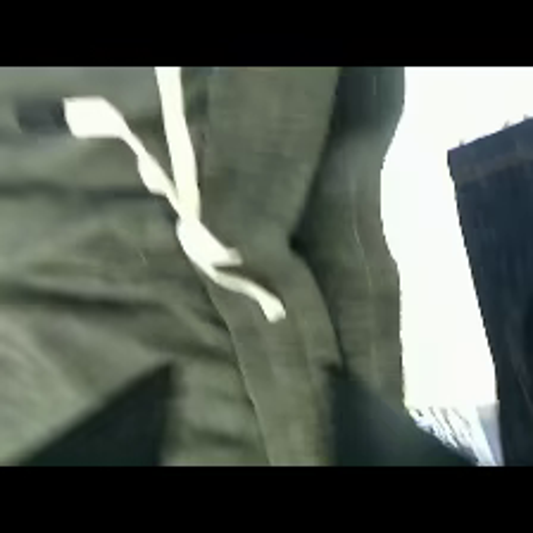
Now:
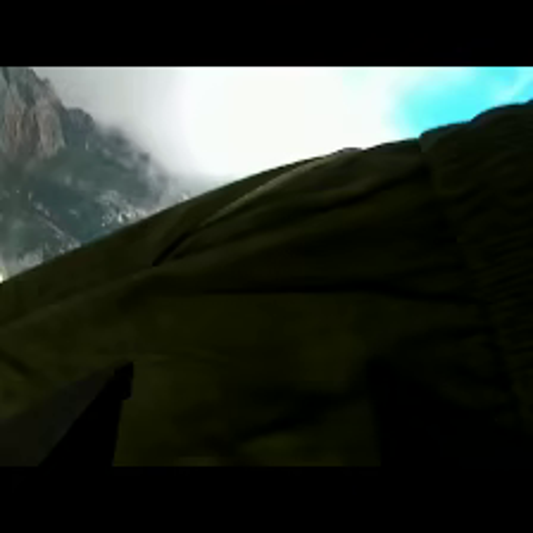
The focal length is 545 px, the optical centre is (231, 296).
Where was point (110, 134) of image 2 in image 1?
out of view
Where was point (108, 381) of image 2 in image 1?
on the gripper
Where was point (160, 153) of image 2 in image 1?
out of view
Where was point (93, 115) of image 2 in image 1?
out of view
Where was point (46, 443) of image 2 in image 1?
on the gripper
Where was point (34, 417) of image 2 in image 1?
on the gripper
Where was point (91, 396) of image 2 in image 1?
on the gripper
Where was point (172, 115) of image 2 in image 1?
out of view
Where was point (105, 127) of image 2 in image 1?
out of view
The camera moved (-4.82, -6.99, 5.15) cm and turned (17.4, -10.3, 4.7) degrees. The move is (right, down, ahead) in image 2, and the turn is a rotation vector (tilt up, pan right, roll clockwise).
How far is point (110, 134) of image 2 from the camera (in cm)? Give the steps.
In image 1: out of view, so can't triangulate
Depth: about 37.0 cm
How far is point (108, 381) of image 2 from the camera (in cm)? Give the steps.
In image 1: it moves with the camera, so can't triangulate
Depth: about 14.6 cm
